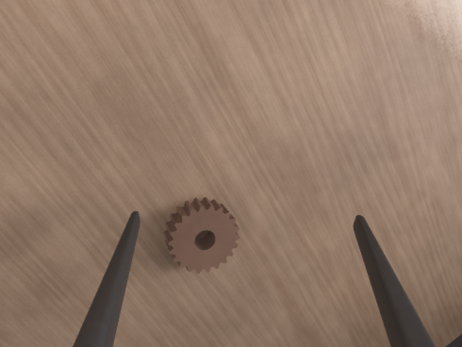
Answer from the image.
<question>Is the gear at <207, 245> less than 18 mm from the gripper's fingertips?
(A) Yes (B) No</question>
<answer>B</answer>
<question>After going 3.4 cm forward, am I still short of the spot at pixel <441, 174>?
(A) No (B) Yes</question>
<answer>B</answer>
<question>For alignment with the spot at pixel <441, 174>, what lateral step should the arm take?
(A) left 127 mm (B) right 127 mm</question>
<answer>B</answer>
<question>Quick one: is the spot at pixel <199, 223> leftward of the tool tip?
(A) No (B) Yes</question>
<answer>B</answer>
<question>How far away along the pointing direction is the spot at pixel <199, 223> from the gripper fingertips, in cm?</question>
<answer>1.7 cm</answer>
